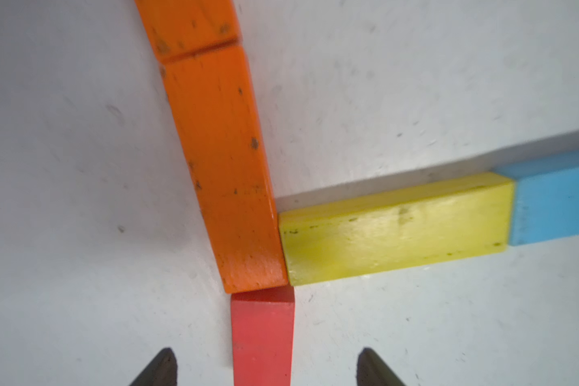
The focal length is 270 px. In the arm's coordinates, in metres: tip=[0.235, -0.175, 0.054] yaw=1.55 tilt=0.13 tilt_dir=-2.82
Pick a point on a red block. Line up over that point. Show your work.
Red block: at (262, 310)
Where the gripper would land: (255, 298)
Error right in the image ≈ 0.004 m
Error up in the image ≈ -0.006 m
Image right, in the arm's axes = (cos(yaw), sin(yaw)) = (cos(1.55), sin(1.55)) = (0.021, 1.000)
Image up, in the arm's axes = (-sin(yaw), cos(yaw)) = (-1.000, 0.021)
Move = error right × image right + error up × image up = 0.004 × (0.021, 1.000) + (-0.006) × (-1.000, 0.021) = (0.006, 0.004) m
Goal = tip + move = (0.235, -0.175) + (0.006, 0.004) = (0.241, -0.171) m
Length of the move = √(0.006² + 0.004²) = 0.007 m
Lined up before the move (within 0.02 m)? 0.007 < 0.02, so yes
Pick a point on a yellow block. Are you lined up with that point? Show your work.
Yellow block: at (443, 221)
Where the gripper would land: (255, 298)
Error right in the image ≈ 0.073 m
Error up in the image ≈ 0.038 m
Image right, in the arm's axes = (cos(yaw), sin(yaw)) = (cos(1.55), sin(1.55)) = (0.021, 1.000)
Image up, in the arm's axes = (-sin(yaw), cos(yaw)) = (-1.000, 0.021)
Move = error right × image right + error up × image up = 0.073 × (0.021, 1.000) + 0.038 × (-1.000, 0.021) = (-0.036, 0.074) m
Goal = tip + move = (0.235, -0.175) + (-0.036, 0.074) = (0.199, -0.101) m
Length of the move = √((-0.036)² + 0.074²) = 0.082 m
Lined up (within 0.02 m)? 0.082 ≥ 0.02, so no
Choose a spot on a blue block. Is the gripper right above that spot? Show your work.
Blue block: at (567, 189)
Where the gripper would land: (255, 298)
Error right in the image ≈ 0.114 m
Error up in the image ≈ 0.050 m
Image right, in the arm's axes = (cos(yaw), sin(yaw)) = (cos(1.55), sin(1.55)) = (0.021, 1.000)
Image up, in the arm's axes = (-sin(yaw), cos(yaw)) = (-1.000, 0.021)
Move = error right × image right + error up × image up = 0.114 × (0.021, 1.000) + 0.050 × (-1.000, 0.021) = (-0.048, 0.115) m
Goal = tip + move = (0.235, -0.175) + (-0.048, 0.115) = (0.187, -0.060) m
Length of the move = √((-0.048)² + 0.115²) = 0.125 m
Lined up (within 0.02 m)? 0.125 ≥ 0.02, so no
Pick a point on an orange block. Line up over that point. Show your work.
Orange block: at (208, 84)
Where the gripper would land: (255, 298)
Error right in the image ≈ -0.015 m
Error up in the image ≈ 0.084 m
Image right, in the arm's axes = (cos(yaw), sin(yaw)) = (cos(1.55), sin(1.55)) = (0.021, 1.000)
Image up, in the arm's axes = (-sin(yaw), cos(yaw)) = (-1.000, 0.021)
Move = error right × image right + error up × image up = -0.015 × (0.021, 1.000) + 0.084 × (-1.000, 0.021) = (-0.084, -0.013) m
Goal = tip + move = (0.235, -0.175) + (-0.084, -0.013) = (0.151, -0.188) m
Length of the move = √((-0.084)² + (-0.013)²) = 0.085 m
Lined up before the move (within 0.02 m)? 0.085 ≥ 0.02, so no
